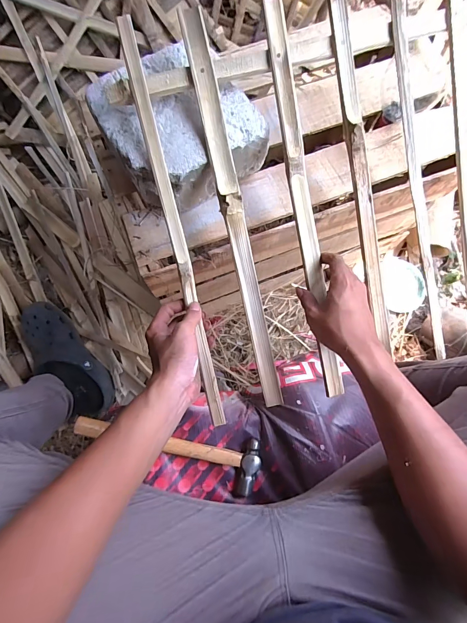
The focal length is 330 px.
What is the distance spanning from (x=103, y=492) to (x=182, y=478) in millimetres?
213

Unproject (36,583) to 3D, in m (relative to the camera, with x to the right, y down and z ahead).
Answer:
(-0.144, 0.199, 0.241)

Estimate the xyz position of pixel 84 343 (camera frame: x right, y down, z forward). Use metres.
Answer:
(-0.338, 0.071, 0.746)

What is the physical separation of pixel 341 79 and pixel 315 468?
539 millimetres

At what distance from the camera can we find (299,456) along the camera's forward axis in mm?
490

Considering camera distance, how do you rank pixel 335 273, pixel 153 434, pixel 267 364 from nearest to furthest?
pixel 153 434, pixel 335 273, pixel 267 364

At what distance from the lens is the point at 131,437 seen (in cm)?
31.5

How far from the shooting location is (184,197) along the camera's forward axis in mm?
461

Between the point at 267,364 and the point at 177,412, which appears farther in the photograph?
the point at 267,364

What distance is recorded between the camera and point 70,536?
263 mm

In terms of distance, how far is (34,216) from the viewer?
83.6 centimetres

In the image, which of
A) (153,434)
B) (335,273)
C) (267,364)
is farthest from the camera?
(267,364)

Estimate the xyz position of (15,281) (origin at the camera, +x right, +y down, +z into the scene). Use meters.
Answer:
(-0.537, -0.075, 0.808)

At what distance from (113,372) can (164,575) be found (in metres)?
0.475

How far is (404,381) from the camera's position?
350mm

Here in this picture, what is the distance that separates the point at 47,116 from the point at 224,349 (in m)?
0.770

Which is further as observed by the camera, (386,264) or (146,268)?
(386,264)

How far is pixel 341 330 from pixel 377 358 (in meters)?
0.048

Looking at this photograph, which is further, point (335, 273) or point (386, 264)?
point (386, 264)

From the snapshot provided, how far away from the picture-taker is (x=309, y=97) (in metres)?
0.557

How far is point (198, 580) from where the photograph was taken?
0.314 m

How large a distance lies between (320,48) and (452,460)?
507 mm

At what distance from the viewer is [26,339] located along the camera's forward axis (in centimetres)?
74.7
